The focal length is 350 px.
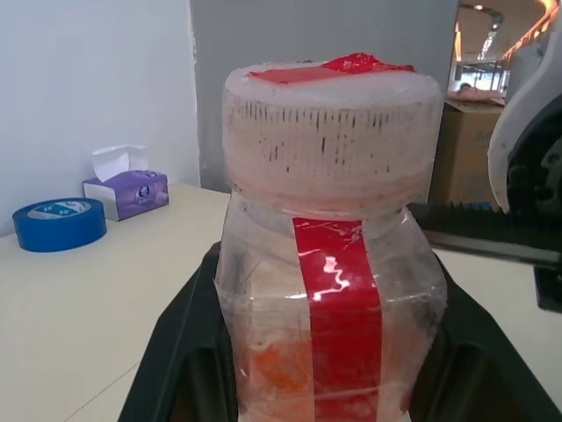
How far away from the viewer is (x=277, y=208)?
2.43 inches

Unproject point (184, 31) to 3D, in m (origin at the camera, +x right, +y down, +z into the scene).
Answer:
(-0.215, -0.400, 0.762)

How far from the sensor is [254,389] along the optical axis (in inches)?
2.53

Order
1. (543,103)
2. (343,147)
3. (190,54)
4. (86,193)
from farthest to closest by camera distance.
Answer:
(190,54), (86,193), (543,103), (343,147)

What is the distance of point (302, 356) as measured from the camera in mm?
59

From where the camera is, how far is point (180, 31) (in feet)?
2.47

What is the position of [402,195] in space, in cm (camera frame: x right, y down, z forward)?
(2.1, -0.3, 6.2)

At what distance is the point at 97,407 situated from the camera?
250mm

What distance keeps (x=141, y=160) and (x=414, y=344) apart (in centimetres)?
68.9

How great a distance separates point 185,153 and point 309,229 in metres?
0.82

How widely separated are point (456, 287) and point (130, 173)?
651mm

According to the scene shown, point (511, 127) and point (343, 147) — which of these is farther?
point (511, 127)

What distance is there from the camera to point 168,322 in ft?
0.21

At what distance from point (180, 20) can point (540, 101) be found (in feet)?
2.65

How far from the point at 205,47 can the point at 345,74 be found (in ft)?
2.63

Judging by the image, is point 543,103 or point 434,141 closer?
point 434,141

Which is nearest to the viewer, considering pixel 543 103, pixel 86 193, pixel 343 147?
pixel 343 147

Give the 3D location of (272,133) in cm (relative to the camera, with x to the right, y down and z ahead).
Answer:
(-0.2, -1.3, 5.6)

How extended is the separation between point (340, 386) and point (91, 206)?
22.49 inches

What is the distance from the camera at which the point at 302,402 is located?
6.3 cm

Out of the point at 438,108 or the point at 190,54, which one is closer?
the point at 438,108

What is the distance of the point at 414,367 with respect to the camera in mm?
63

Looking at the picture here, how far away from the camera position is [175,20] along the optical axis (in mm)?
736
